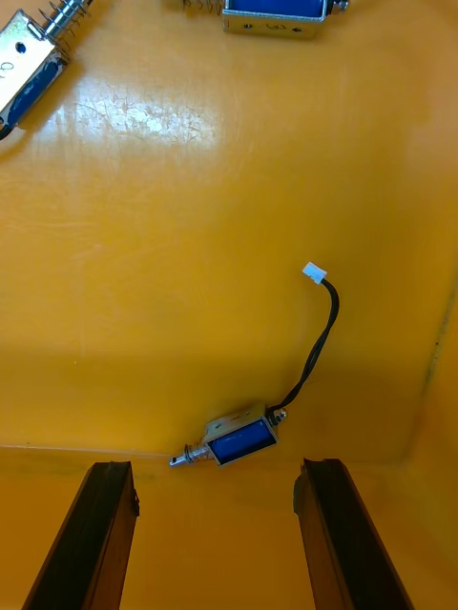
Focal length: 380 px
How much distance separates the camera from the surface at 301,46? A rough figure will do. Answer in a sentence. The range from the camera to the surface at 301,46 is 12 cm.
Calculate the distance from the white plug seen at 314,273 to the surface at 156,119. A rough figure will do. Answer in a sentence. The distance of the white plug seen at 314,273 from the surface at 156,119 is about 8 cm.
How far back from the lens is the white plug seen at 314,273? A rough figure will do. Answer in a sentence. Measured from the camera, the white plug seen at 314,273 is 14 cm away.
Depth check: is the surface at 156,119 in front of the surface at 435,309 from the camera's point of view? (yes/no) Yes
